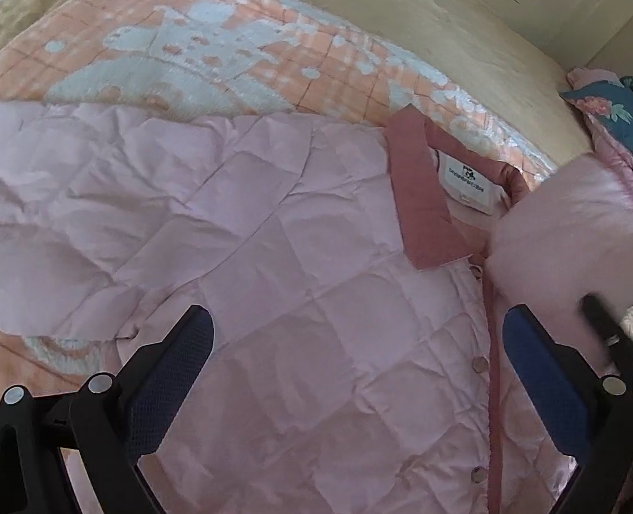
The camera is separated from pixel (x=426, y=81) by 46.5 centimeters.
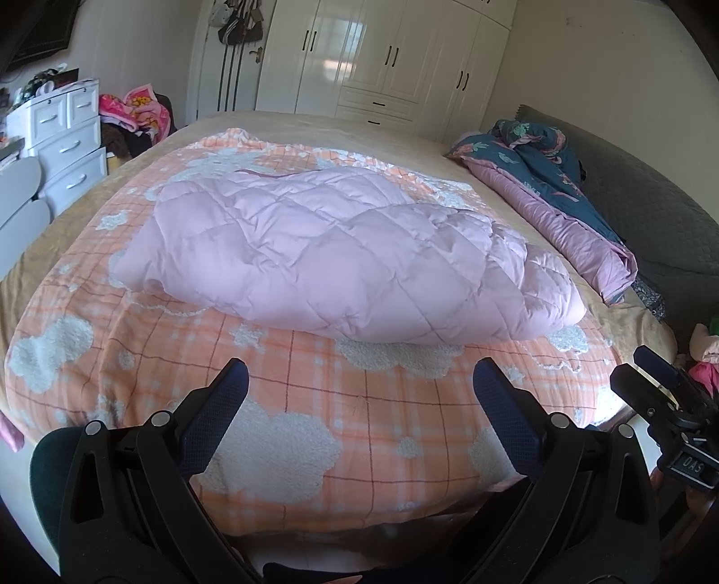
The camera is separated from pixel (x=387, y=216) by 30.6 centimeters.
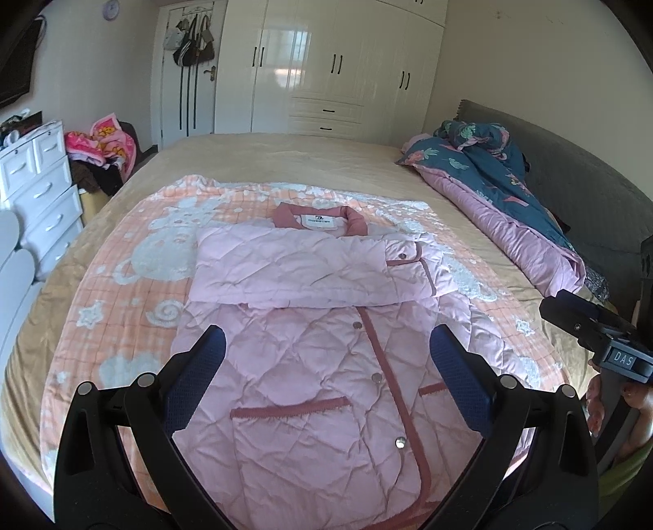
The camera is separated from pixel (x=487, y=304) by 49.6 centimeters.
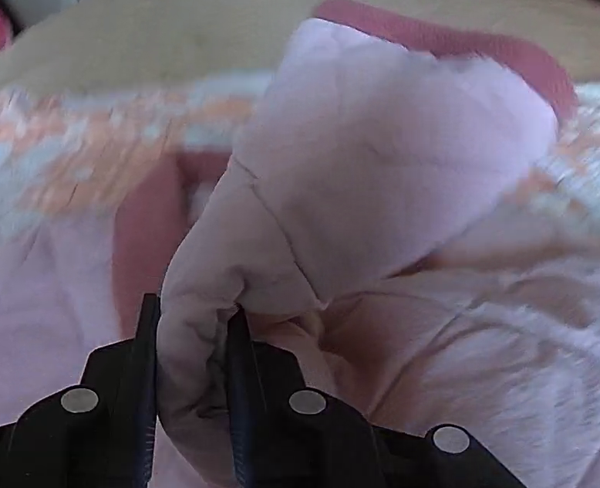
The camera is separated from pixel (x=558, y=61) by 55.1 centimeters.
